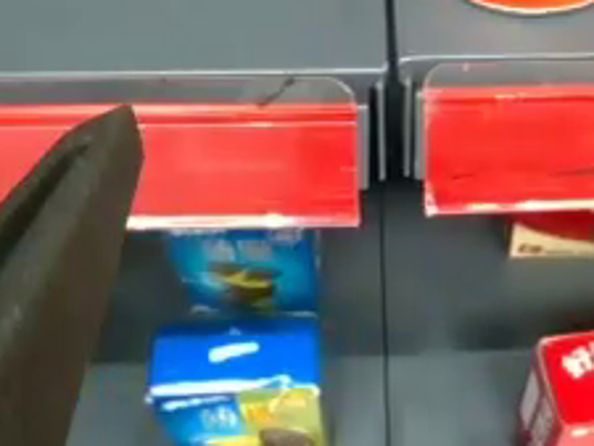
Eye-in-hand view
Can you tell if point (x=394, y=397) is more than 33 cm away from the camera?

Yes

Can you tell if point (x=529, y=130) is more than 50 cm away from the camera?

No

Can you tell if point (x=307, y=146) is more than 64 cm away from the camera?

No

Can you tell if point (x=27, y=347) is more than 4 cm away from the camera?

Yes

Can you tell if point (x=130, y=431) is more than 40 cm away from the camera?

Yes

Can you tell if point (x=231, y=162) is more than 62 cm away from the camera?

No

